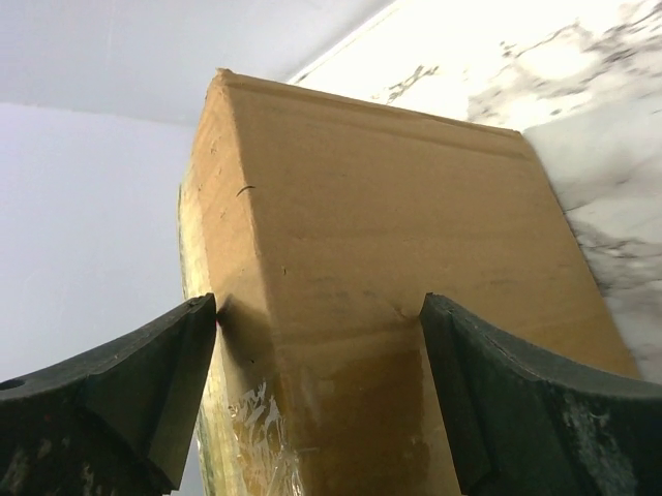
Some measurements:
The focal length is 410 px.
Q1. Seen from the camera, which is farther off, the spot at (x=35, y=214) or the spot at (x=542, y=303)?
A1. The spot at (x=35, y=214).

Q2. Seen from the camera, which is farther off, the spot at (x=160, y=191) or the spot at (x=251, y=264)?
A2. The spot at (x=160, y=191).

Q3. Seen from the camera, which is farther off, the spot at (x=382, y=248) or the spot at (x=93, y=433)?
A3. The spot at (x=382, y=248).

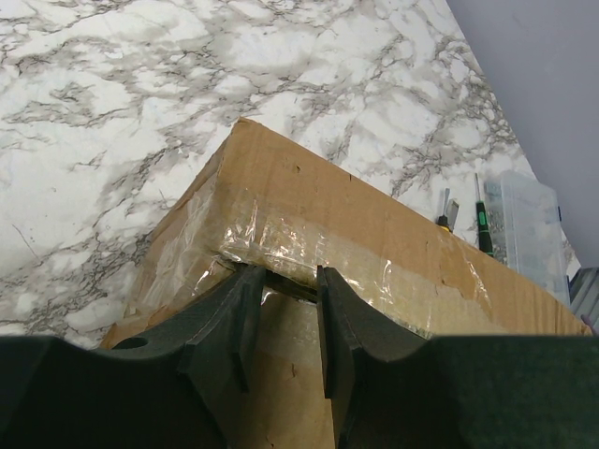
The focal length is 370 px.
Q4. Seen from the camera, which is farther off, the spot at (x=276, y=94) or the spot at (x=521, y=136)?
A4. The spot at (x=521, y=136).

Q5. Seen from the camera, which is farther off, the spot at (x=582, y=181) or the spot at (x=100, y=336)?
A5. The spot at (x=582, y=181).

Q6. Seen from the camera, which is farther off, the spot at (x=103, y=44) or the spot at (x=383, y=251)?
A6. The spot at (x=103, y=44).

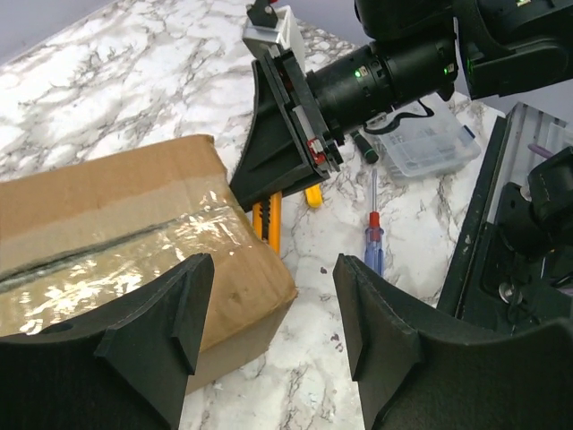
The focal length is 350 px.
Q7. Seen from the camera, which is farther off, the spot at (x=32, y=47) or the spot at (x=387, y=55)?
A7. The spot at (x=32, y=47).

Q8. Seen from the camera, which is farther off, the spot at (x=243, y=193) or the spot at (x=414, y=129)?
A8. The spot at (x=414, y=129).

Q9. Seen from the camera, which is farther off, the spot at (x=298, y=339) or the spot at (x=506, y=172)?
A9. The spot at (x=506, y=172).

